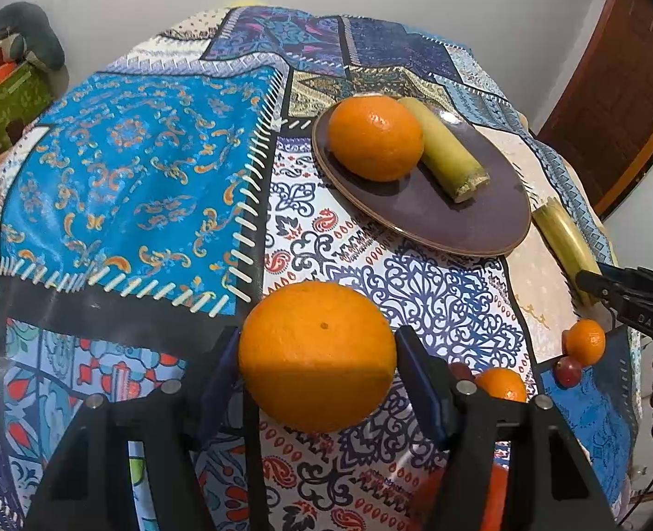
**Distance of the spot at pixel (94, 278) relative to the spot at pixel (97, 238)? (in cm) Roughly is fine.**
Around 4 cm

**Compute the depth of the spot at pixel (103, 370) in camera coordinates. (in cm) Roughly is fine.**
Around 9 cm

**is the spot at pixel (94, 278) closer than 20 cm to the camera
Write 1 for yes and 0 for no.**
1

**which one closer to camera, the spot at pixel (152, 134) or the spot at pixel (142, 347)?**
The spot at pixel (142, 347)

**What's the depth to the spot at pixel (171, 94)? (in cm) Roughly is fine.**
Around 21 cm

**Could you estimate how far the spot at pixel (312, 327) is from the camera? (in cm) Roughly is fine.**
Around 9 cm

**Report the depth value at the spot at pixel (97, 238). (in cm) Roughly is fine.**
Around 14 cm

